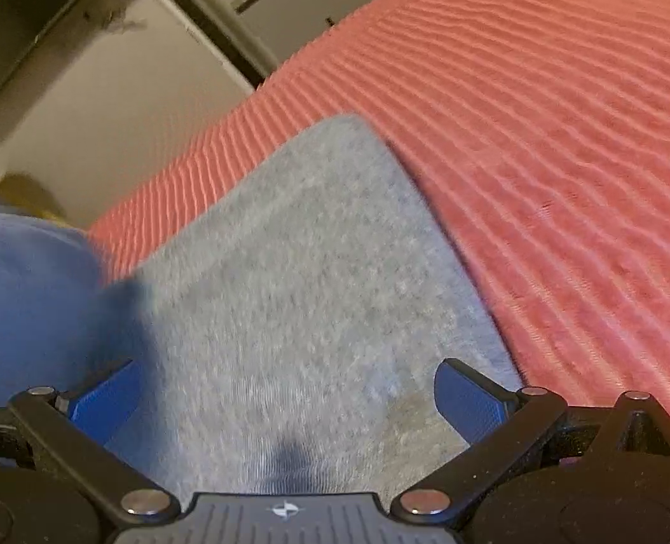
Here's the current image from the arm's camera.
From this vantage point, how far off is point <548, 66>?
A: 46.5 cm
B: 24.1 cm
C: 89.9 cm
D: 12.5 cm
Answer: B
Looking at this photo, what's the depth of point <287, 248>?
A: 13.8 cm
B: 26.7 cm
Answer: B
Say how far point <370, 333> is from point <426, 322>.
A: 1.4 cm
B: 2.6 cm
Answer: B
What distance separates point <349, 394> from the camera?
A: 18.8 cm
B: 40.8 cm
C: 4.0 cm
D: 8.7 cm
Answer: A
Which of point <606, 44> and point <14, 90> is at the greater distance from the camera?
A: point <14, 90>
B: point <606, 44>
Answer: A
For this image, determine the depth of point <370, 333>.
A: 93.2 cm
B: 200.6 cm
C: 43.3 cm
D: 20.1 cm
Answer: D
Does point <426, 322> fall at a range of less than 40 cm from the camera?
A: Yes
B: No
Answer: A
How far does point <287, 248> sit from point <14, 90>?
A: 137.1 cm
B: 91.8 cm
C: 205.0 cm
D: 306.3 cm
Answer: C
